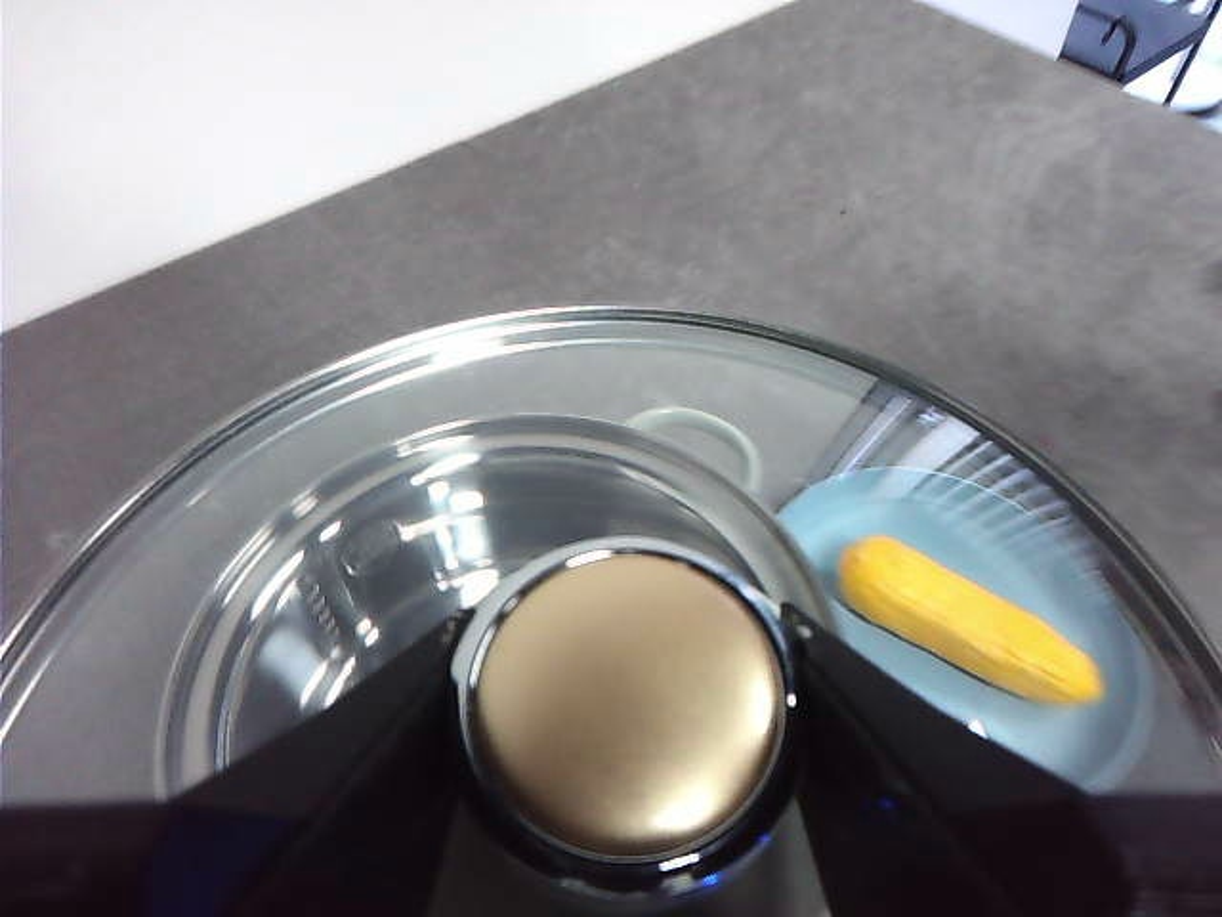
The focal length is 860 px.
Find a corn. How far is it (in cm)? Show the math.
Pixel: (898, 587)
Endpoints: (952, 662), (989, 593)
Size in pixels = sqrt((989 - 952)^2 + (662 - 593)^2) = 78 px
True size ≈ 4.3 cm
Depth = focal length * true size / size in pixels = 860 * 4.3 / 78 = 47.4 cm
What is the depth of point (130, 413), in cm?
57.3
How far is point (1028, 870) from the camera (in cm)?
6.4
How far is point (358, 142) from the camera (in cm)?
73.0
